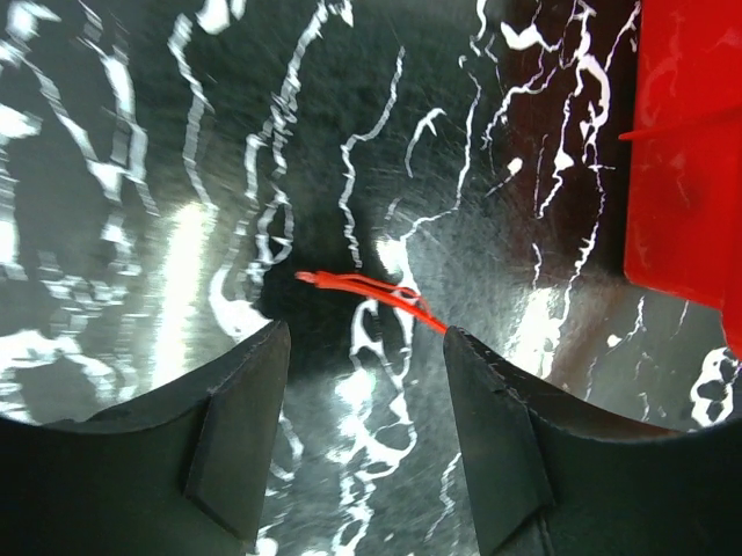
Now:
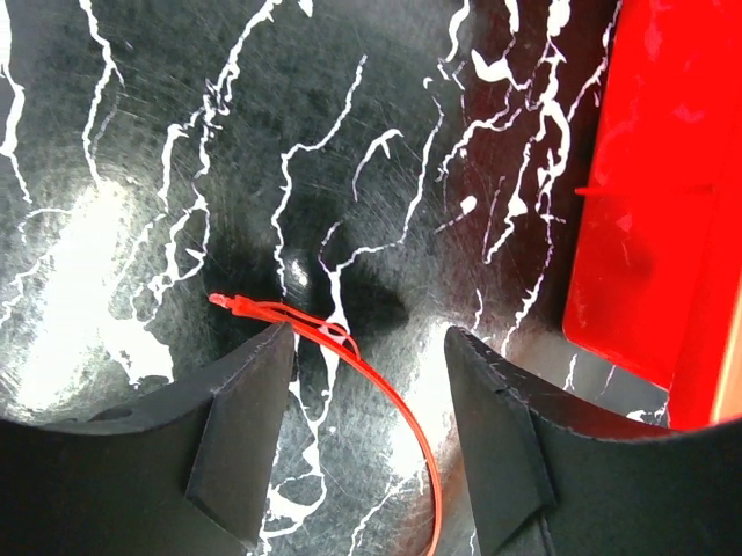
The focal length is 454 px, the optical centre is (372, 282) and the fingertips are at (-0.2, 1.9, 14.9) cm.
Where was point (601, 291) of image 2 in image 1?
[660, 231]
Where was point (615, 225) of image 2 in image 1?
[667, 164]
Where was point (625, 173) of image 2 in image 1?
[673, 110]
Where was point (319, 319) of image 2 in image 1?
[391, 285]
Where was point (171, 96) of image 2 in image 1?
[248, 114]
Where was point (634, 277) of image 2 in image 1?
[693, 212]
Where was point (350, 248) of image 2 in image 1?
[411, 219]
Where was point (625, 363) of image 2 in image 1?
[697, 297]
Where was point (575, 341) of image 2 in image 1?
[640, 282]
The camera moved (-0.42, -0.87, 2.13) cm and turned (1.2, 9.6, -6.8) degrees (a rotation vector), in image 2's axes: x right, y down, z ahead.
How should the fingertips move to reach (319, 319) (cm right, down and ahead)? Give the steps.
Same point in image 1: (391, 285)
Lens distortion: small
Corrected for the turn = (391, 285) rotated by (-1.2, -9.6, 6.8) degrees = (314, 292)
Parallax in y = 292 - 319 = -27 px
Pixels from centre = 292 - 282 = 10 px
Depth = (focal length * move down - pixels from centre * move ahead) / parallax = (454 * (-0.87) - 10 * 2.13) / (-27) = (-394.98 - 21.3) / (-27) = -416.28 / (-27) = 15.4 cm
Right of the camera = (x - centre x) * depth / focal length = (319 - 372) * 15.4 / 454 = -1.8 cm
Down from the camera = (y - centre y) * depth / focal length = (319 - 282) * 15.4 / 454 = 1.3 cm
From the fingertips = (right, down, depth) - fingertips = (-1.8, 1.3, 15.4) - (-0.2, 1.9, 14.9) = (-1.6, -0.6, 0.5) cm
Between the fingers? maybe
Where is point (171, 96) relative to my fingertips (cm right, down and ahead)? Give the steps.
Same point in image 1: (248, 114)
Lens distortion: small, but there's too little parallax to triangulate reliably
Depth by eye: about 13.0 cm
Right of the camera: about -5.9 cm
Down from the camera: about -5.4 cm
From the fingertips = (right, down, depth) - fingertips = (-5.9, -5.4, 13.0) - (-0.2, 1.9, 14.9) = (-5.7, -7.3, -1.9) cm
Between the fingers? no
